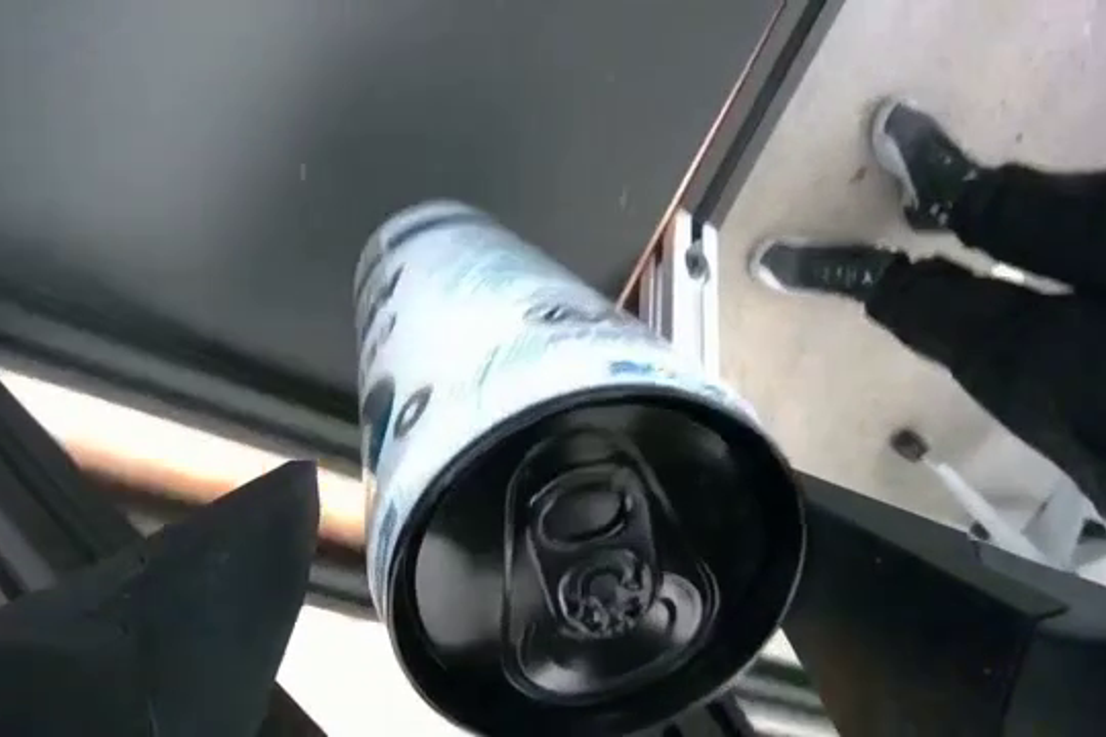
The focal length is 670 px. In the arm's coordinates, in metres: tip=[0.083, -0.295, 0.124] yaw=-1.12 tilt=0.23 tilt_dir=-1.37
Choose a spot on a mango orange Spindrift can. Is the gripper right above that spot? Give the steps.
Mango orange Spindrift can: pixel (588, 518)
Where the gripper would land: (526, 489)
Offset right in the picture ≈ -0.001 m
Offset up in the picture ≈ 0.014 m (as if seen from straight overhead; perspective puts the point's pixel below the landing spot)
Picture right, in the arm's axes = (cos(yaw), sin(yaw)) = (cos(-1.12), sin(-1.12)) = (0.436, -0.900)
Picture up, in the arm's axes = (-sin(yaw), cos(yaw)) = (0.900, 0.436)
Move = offset right × picture right + offset up × picture up = -0.001 × (0.436, -0.900) + 0.014 × (0.900, 0.436) = (0.012, 0.007) m
Goal = tip + move = (0.083, -0.295) + (0.012, 0.007) = (0.095, -0.288) m
Distance to move = √(0.012² + 0.007²) = 0.014 m
Lined up (within 0.02 m)? 0.014 < 0.02, so yes
